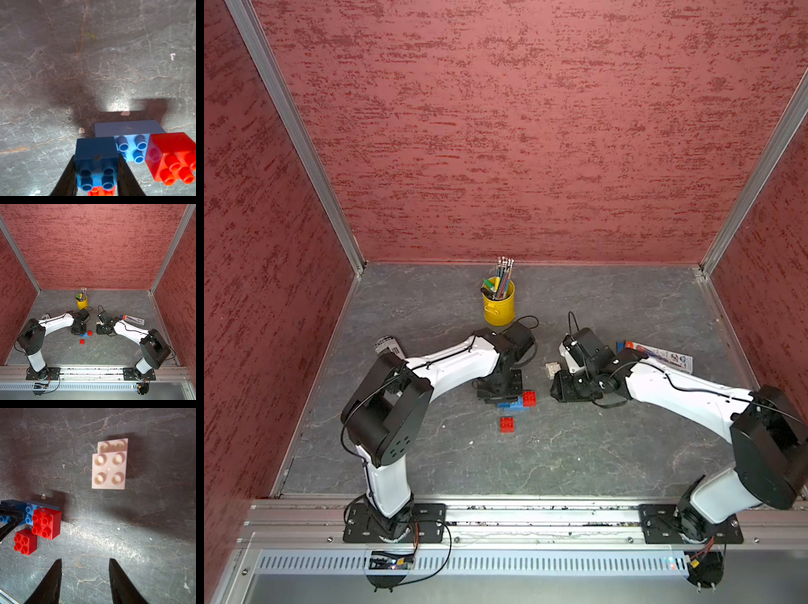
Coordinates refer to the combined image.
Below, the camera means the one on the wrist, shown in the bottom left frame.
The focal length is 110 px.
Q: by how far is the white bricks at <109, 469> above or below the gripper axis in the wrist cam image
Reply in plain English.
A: The up/down move of the end effector in its own frame that lines it up with the white bricks at <109, 469> is 6.9 centimeters up.
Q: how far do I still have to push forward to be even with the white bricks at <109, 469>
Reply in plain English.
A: Moving straight along its axis, the tool tip reaches the level of the white bricks at <109, 469> after 4.3 centimeters.
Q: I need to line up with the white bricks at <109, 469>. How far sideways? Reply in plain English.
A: The off-center distance of the white bricks at <109, 469> from the gripper centerline is 2.3 centimeters right.
